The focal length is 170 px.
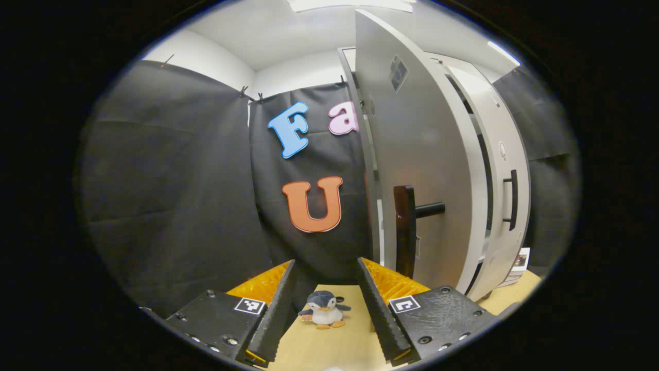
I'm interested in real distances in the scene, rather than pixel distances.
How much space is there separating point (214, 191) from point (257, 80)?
113.1cm

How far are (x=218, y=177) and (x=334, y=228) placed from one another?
0.657 meters

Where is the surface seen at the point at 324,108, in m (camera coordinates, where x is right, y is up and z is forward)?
(-0.028, 0.524, 0.856)

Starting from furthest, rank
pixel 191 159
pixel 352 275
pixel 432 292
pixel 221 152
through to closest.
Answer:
pixel 352 275, pixel 221 152, pixel 191 159, pixel 432 292

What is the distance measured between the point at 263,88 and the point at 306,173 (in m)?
0.883

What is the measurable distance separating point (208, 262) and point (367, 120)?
31.96 inches

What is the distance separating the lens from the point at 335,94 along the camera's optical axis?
0.846 m

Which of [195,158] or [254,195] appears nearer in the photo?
[195,158]

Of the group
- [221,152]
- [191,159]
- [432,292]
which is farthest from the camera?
[221,152]

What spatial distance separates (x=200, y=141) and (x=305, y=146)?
55.2 centimetres

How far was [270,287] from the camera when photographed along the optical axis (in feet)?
0.272

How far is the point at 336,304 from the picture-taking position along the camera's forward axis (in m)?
0.470

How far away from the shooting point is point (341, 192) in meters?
0.851

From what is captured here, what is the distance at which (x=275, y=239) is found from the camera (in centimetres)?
89.8

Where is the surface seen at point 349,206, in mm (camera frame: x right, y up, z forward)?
(109, -109, 844)

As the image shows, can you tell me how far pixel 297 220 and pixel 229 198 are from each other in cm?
39.1

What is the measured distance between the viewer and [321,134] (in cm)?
85.8

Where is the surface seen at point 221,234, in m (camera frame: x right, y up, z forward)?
(-0.483, -0.238, 0.595)

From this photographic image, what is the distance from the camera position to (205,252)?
0.494 meters

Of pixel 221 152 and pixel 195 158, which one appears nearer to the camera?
pixel 195 158

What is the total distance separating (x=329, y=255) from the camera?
85.7 centimetres

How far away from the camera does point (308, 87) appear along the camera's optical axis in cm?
86.0

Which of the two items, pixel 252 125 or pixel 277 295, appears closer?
pixel 277 295
